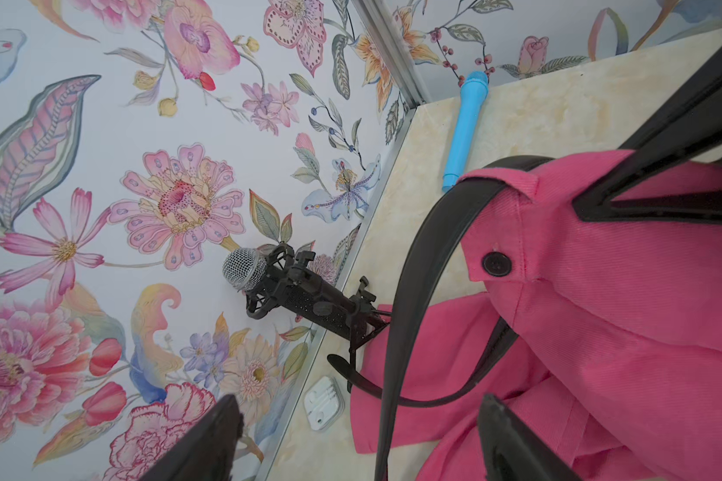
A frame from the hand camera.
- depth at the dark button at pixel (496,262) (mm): 199
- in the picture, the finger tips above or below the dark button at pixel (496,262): below
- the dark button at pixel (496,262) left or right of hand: right
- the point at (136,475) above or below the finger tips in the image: below
